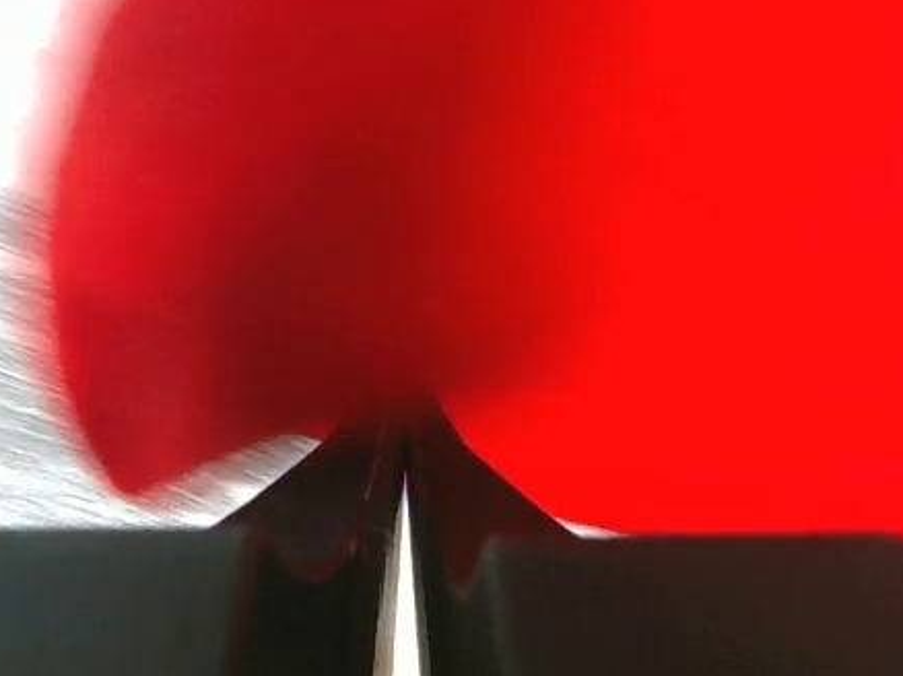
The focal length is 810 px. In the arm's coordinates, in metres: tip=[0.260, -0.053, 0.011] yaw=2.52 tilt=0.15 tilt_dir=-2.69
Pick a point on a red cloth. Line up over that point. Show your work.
Red cloth: pixel (631, 122)
Going straight down, the gripper lands at: (398, 391)
Offset right in the picture ≈ 0.033 m
Offset up in the picture ≈ 0.055 m
Picture right, in the arm's axes = (cos(yaw), sin(yaw)) = (cos(2.52), sin(2.52)) = (-0.813, 0.582)
Picture up, in the arm's axes = (-sin(yaw), cos(yaw)) = (-0.582, -0.813)
Move = offset right × picture right + offset up × picture up = 0.033 × (-0.813, 0.582) + 0.055 × (-0.582, -0.813) = (-0.059, -0.026) m
Goal = tip + move = (0.260, -0.053) + (-0.059, -0.026) = (0.201, -0.079) m
Distance to move = √((-0.059)² + (-0.026)²) = 0.064 m
Already lined up (within 0.02 m)? 0.064 ≥ 0.02, so no
